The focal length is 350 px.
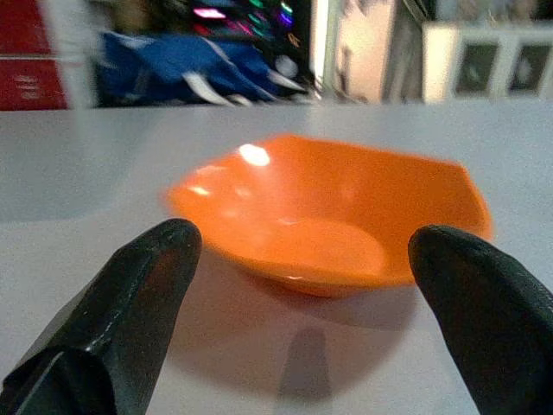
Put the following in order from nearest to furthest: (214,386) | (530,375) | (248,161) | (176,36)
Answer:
(530,375) → (214,386) → (248,161) → (176,36)

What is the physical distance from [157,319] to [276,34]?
980 mm

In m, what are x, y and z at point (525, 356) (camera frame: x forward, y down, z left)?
(0.063, 0.027, -0.044)

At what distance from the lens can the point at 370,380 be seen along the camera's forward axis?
161 mm

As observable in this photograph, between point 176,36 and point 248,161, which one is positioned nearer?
point 248,161

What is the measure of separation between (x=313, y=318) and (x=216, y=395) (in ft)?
0.203

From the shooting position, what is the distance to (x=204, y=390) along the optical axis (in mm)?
156

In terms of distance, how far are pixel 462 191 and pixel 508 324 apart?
0.185 meters

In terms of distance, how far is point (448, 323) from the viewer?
0.087m

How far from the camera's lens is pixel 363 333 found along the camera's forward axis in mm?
181

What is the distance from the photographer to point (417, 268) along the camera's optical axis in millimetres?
100

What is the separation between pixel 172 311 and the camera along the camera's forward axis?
8.4cm

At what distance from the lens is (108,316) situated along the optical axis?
0.198ft

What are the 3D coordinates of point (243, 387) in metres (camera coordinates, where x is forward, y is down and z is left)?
(0.158, 0.082, 0.018)

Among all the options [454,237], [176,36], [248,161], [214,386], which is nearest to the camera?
[454,237]

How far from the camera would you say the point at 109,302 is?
0.206 ft

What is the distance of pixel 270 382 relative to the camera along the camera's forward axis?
0.525 feet

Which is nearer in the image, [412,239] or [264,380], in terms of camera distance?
[412,239]

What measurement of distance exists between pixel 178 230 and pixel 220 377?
99 mm

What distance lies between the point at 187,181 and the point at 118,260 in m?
0.167

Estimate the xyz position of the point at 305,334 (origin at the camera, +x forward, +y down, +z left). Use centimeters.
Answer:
(18.1, 6.6, -1.2)
